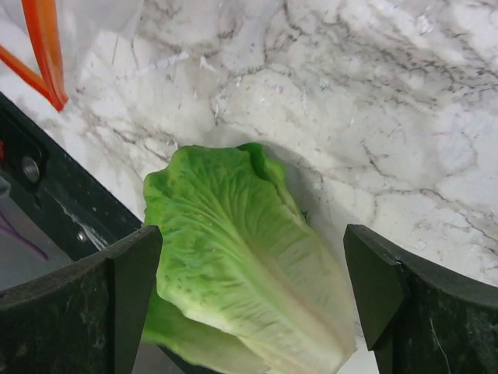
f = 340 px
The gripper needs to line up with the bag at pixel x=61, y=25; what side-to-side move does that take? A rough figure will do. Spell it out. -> Left: nineteen centimetres
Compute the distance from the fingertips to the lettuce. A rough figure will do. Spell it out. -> Seven centimetres
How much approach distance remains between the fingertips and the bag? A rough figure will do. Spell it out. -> Twenty-five centimetres
